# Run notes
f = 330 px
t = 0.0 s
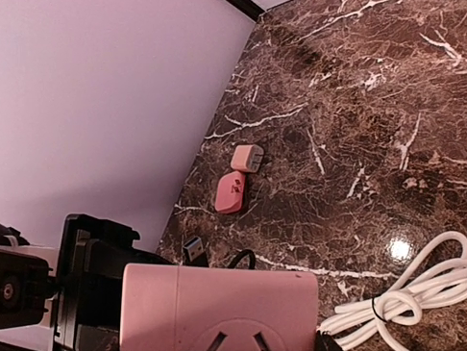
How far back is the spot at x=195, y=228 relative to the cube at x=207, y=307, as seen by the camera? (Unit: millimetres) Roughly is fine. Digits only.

518

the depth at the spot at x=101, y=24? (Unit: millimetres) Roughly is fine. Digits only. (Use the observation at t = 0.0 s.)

616

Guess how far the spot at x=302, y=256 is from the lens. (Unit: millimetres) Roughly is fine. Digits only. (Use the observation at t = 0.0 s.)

385

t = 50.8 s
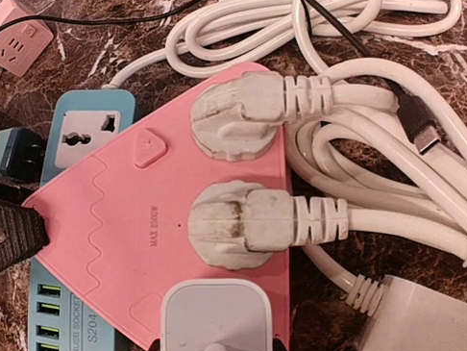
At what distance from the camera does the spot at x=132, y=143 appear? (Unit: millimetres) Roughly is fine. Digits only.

128

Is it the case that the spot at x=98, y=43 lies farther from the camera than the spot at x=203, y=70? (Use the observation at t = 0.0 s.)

No.

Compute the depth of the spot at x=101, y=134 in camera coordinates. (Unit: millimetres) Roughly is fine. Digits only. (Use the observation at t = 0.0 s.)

649

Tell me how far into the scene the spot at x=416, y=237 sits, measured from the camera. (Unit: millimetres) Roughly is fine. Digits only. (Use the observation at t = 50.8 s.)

99

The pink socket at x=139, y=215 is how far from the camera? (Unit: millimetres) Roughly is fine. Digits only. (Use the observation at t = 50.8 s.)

120

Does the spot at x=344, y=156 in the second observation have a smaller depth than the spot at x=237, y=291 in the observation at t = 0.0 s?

No.

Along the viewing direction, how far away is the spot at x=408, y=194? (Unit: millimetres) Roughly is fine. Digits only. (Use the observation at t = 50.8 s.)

117

